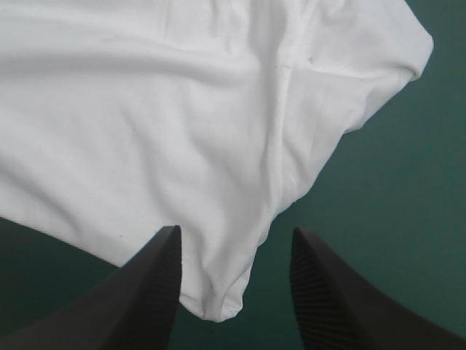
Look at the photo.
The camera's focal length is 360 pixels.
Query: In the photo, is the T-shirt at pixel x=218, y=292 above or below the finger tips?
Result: In the photo, the T-shirt at pixel x=218, y=292 is below the finger tips.
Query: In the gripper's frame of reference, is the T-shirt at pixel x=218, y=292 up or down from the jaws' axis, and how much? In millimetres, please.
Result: The gripper should go 112 millimetres down.
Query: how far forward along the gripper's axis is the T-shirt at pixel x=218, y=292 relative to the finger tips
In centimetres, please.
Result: 11.0 centimetres along the approach axis.
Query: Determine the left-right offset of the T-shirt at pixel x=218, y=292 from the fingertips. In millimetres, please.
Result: 12 millimetres left, approximately.
